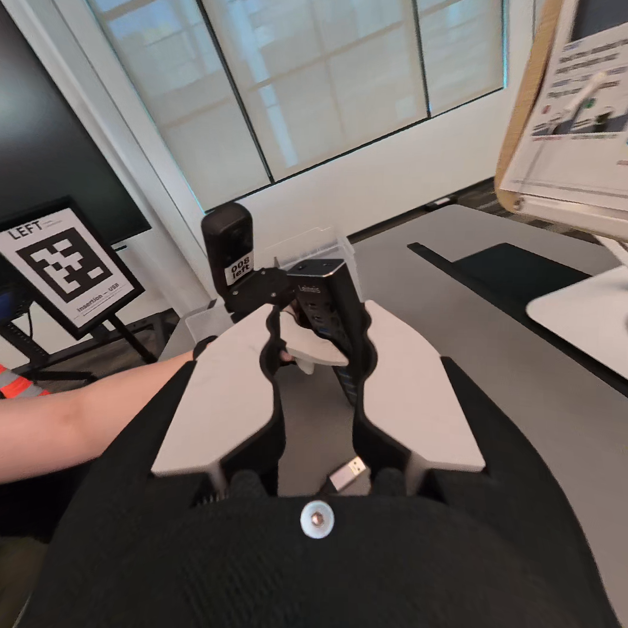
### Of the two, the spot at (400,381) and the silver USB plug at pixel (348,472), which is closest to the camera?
the spot at (400,381)

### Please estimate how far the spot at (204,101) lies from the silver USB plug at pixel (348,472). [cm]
298.0 cm

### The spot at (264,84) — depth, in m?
2.380 m

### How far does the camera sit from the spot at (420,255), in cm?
55.1 cm

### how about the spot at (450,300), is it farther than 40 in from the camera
no

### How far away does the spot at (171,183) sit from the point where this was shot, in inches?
100.8 in

